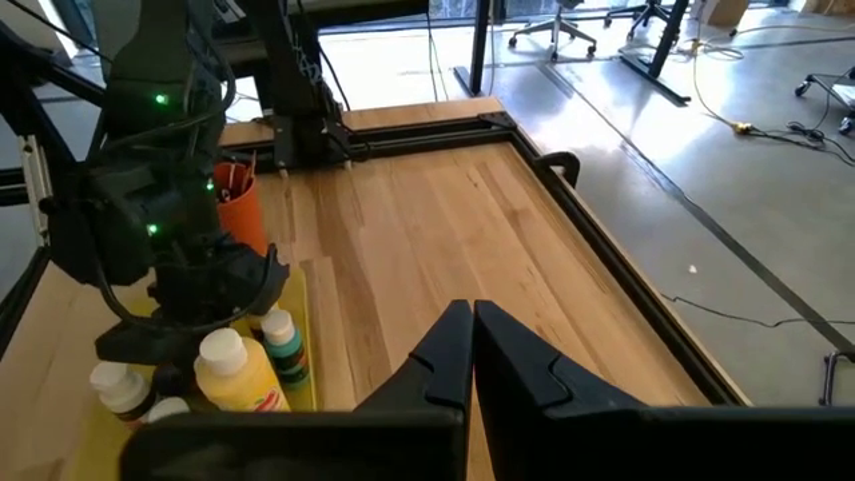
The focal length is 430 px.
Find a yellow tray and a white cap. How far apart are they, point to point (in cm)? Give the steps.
Yellow tray: pixel (104, 432), depth ≈ 41.0 cm
White cap: pixel (221, 348), depth ≈ 30.0 cm
Offset across the image ≈ 20.0 cm
Depth offset = 41.0 - 30.0 = 11.0 cm
Distance = √(offset across the image² + depth offset²) = √(20.0² + 11.0²) = 22.8 cm
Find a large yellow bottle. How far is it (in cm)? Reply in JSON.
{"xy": [235, 376], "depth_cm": 30.7}
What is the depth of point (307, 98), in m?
0.649
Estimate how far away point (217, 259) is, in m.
0.364
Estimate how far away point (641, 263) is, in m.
1.792
